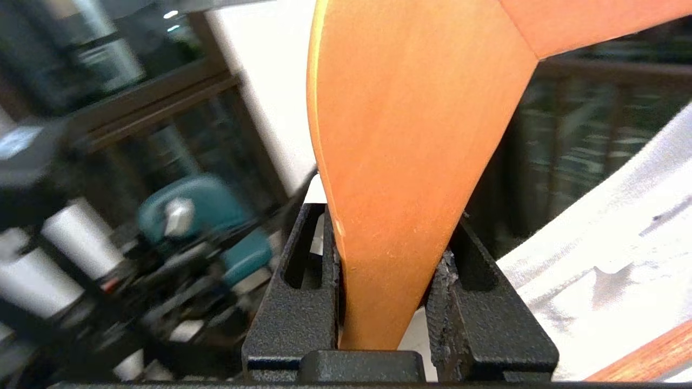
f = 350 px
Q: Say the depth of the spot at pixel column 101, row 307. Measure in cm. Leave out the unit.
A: 52.1
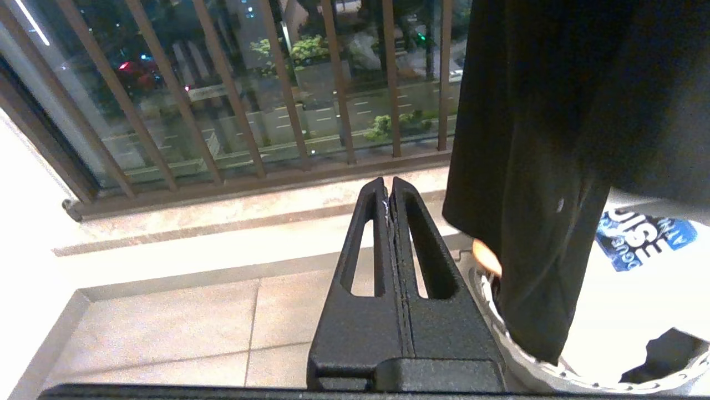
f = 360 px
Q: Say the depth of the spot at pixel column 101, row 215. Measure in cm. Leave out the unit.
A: 100.3
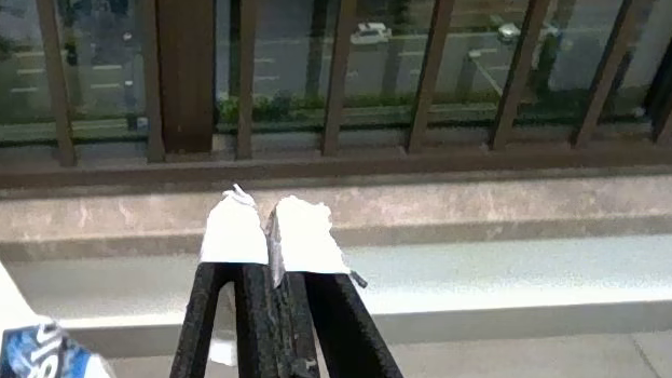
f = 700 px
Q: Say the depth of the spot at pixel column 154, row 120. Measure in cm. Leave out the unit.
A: 94.5
